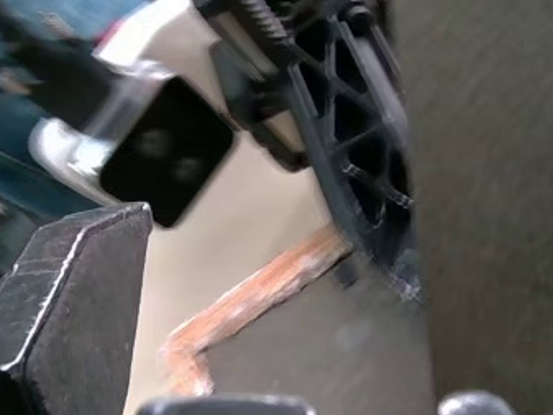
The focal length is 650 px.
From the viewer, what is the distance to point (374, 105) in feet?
0.471

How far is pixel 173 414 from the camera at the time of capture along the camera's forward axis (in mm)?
50

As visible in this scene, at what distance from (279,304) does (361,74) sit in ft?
0.388

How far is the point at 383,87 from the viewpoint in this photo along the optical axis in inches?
5.57

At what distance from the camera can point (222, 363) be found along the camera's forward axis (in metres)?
0.244

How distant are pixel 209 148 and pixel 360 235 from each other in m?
0.056

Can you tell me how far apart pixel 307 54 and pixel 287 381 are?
0.119 metres

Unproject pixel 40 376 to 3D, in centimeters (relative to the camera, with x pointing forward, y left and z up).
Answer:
(6.3, 2.2, -1.6)

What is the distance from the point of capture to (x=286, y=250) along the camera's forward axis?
24.9 cm

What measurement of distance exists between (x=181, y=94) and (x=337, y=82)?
42 millimetres

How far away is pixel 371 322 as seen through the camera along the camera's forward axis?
0.210m

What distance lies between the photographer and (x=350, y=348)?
0.210 metres

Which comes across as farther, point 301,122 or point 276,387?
point 276,387

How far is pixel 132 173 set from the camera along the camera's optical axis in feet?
0.554

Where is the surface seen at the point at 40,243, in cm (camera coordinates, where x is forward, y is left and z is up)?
(7.9, 2.8, -0.4)

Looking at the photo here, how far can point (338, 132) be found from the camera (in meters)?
0.152

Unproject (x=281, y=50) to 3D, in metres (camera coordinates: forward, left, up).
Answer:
(0.146, -0.001, 0.035)

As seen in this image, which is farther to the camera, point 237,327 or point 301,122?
point 237,327

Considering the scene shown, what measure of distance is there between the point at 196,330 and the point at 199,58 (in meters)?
0.122

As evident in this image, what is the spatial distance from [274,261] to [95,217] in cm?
16.3
